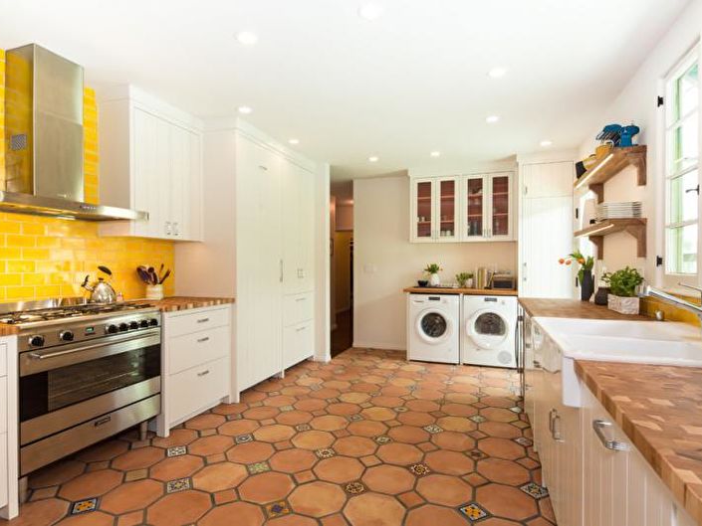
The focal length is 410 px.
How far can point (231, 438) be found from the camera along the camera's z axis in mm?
2719

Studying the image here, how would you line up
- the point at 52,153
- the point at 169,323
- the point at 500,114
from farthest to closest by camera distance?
the point at 500,114
the point at 169,323
the point at 52,153

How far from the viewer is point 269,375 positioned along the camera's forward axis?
12.8 ft

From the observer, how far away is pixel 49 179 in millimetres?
2308

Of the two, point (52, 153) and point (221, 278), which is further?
point (221, 278)

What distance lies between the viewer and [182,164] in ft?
10.7

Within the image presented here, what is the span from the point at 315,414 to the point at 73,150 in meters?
2.40

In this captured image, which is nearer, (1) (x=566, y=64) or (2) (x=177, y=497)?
(2) (x=177, y=497)

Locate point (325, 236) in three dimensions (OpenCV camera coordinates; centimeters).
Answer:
(-31, -32, 492)

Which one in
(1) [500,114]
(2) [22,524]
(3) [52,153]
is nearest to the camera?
(2) [22,524]

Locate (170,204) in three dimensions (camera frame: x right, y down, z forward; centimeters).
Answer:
(-138, -45, 315)

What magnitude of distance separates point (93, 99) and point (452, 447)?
335 centimetres

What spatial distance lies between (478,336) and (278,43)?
3.60 metres

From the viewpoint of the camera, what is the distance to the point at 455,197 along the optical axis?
16.6ft

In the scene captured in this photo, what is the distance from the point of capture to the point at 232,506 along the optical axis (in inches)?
77.5

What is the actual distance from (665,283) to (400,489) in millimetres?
1762

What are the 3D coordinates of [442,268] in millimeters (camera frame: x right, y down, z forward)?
(1183, 78, 5357)

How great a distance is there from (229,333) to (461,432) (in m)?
1.93

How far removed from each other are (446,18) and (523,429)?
2614 millimetres

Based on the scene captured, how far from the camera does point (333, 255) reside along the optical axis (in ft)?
25.7

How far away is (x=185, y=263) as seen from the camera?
11.6 ft

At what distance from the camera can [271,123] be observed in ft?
11.6

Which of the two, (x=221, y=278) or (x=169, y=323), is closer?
(x=169, y=323)
